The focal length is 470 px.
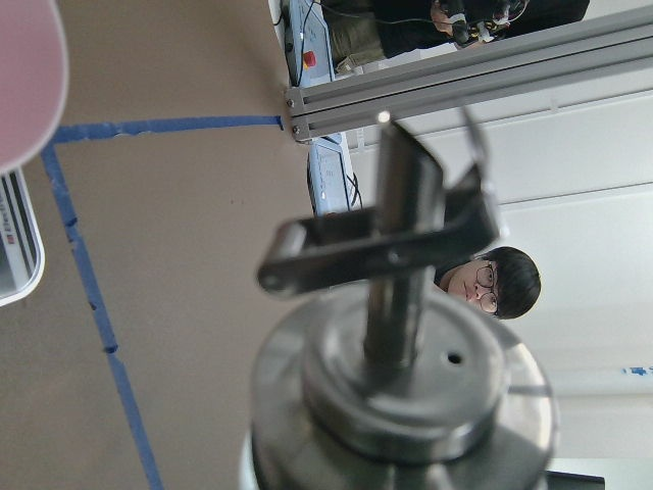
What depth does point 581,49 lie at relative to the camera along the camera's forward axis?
1.573 ft

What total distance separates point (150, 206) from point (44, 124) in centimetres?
22.6

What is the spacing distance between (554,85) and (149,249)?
0.437 m

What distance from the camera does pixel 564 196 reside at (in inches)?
90.13

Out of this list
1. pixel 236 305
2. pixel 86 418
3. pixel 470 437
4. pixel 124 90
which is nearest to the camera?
pixel 470 437

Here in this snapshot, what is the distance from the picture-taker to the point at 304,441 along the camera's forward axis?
0.135 metres

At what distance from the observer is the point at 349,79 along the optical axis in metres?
0.563

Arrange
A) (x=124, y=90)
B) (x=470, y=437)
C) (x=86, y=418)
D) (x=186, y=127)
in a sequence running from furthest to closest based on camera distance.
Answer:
(x=186, y=127)
(x=124, y=90)
(x=86, y=418)
(x=470, y=437)

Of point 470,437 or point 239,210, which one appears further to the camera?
point 239,210

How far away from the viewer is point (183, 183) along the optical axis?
0.371m

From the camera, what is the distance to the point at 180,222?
0.361 meters

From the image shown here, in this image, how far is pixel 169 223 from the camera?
1.143 ft

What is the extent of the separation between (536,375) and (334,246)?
7.7 centimetres

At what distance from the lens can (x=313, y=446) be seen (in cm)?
13.3

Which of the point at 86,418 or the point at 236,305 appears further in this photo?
the point at 236,305

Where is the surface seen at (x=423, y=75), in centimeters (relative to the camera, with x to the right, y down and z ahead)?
(11.0, -19.2, 53.8)

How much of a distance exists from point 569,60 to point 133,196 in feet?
1.460

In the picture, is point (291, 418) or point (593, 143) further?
point (593, 143)

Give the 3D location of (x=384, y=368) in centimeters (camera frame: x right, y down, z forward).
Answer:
(1.7, 3.7, 14.2)

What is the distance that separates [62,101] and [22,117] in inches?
0.43

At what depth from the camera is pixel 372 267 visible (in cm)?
12.9

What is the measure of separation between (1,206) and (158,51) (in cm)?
20.7

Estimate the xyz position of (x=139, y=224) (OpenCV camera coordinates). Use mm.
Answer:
(-127, -13, 317)
